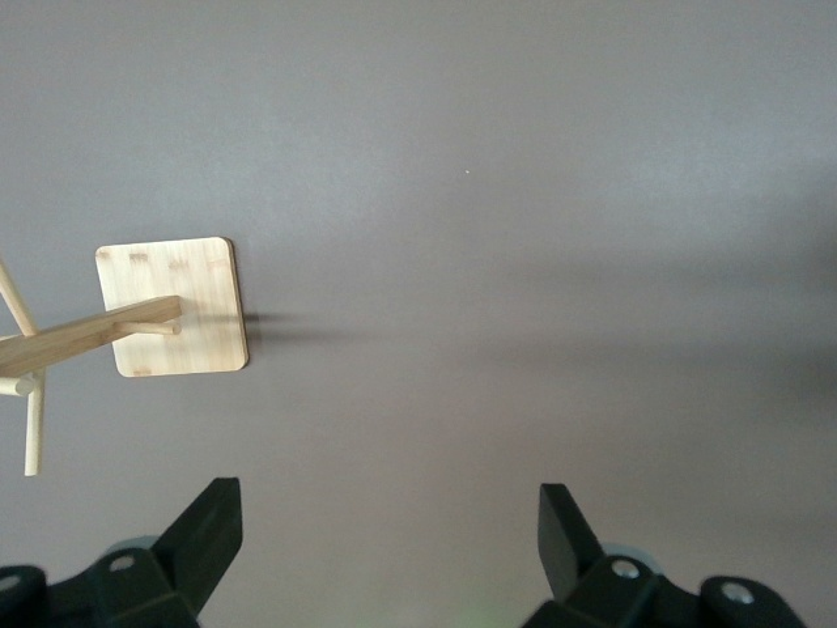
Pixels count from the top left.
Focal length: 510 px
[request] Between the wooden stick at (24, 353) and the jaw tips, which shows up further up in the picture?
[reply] The wooden stick at (24, 353) is further up in the picture.
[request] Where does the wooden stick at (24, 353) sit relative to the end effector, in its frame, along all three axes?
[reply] 0.281 m left, 0.019 m up and 0.204 m forward, gripper frame.
